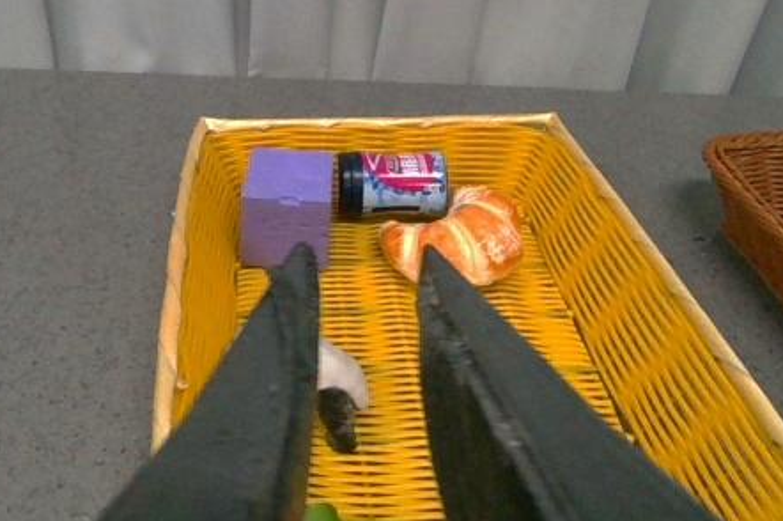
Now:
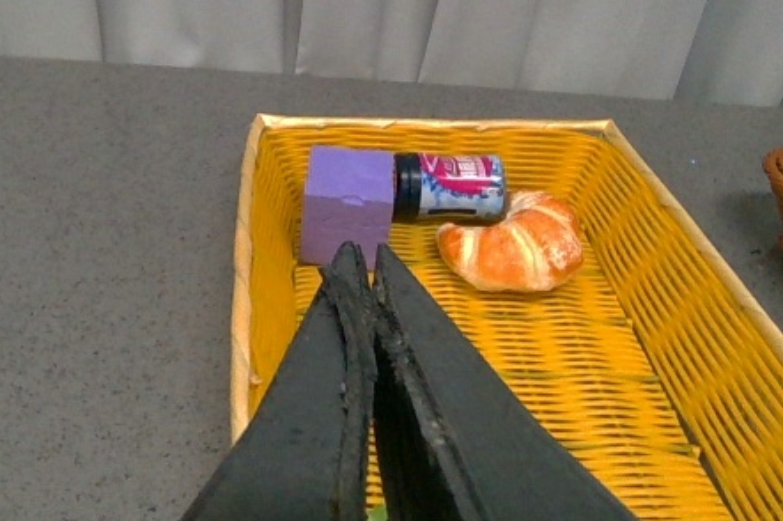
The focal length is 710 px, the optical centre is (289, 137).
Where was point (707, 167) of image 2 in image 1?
[656, 156]
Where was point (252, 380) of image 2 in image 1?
[178, 384]
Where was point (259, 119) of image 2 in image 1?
[202, 123]
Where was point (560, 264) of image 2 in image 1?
[498, 258]
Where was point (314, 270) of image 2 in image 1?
[260, 272]
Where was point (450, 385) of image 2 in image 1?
on the gripper
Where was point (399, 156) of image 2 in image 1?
[341, 156]
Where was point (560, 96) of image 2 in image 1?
[513, 90]
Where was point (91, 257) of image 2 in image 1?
[34, 267]
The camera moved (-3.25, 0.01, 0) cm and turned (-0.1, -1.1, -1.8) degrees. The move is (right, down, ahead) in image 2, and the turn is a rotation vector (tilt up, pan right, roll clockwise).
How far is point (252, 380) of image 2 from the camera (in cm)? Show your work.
Match in image 1: (178, 384)
Lens distortion: small
Corrected for the turn = (178, 384) rotated by (0.1, 1.1, 1.8) degrees = (184, 379)
Parallax in x = 184 − 252 = -68 px
Pixels from centre = 184 − 289 = -105 px
Depth = (focal length × move right − pixels from centre × move ahead) ÷ parallax = (710 × (-3.25) − (-105) × 0) ÷ (-68) = (-2307.5 − 0) ÷ (-68) = -2307.5 ÷ (-68) = 33.9 cm
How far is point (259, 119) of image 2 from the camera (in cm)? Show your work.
Match in image 1: (202, 123)
Lens distortion: small
Corrected for the turn = (202, 123) rotated by (0.1, 1.1, 1.8) degrees = (216, 119)
Parallax in x = 216 − 259 = -43 px
Pixels from centre = 216 − 289 = -73 px
Depth = (focal length × move right − pixels from centre × move ahead) ÷ parallax = (710 × (-3.25) − (-73) × 0) ÷ (-43) = (-2307.5 − 0) ÷ (-43) = -2307.5 ÷ (-43) = 53.7 cm
